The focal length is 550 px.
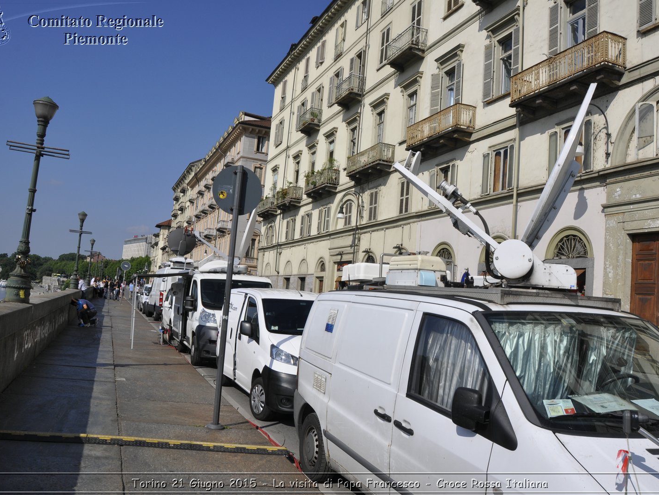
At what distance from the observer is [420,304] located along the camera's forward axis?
4139 mm

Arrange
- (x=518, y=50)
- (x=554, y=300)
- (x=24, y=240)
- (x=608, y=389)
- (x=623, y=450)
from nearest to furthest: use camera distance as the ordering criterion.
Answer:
1. (x=623, y=450)
2. (x=608, y=389)
3. (x=554, y=300)
4. (x=24, y=240)
5. (x=518, y=50)

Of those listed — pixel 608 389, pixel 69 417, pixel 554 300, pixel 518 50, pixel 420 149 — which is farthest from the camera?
pixel 420 149

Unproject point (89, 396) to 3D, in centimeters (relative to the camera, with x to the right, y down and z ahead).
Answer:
(-336, 208, 778)

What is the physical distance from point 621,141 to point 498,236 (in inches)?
205

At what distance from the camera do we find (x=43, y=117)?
10753 millimetres

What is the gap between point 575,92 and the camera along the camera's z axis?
1541 cm

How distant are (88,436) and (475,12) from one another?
20580mm

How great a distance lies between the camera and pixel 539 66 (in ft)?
53.6

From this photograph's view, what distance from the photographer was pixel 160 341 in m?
16.7

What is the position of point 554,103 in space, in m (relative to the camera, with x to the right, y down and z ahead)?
(6.69, -4.28, 16.28)

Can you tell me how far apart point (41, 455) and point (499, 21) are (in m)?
19.5

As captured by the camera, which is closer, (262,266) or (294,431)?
(294,431)

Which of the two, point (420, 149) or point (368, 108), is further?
point (368, 108)

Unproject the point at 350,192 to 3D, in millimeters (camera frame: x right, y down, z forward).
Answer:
(1164, -3063, 30483)

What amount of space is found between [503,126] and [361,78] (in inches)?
555

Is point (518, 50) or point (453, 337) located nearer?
point (453, 337)

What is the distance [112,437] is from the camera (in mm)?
5777

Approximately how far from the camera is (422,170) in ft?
77.0

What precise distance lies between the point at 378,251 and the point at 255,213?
9.16 m

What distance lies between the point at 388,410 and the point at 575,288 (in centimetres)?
248

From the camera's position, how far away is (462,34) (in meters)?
21.9

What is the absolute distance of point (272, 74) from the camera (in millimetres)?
47137
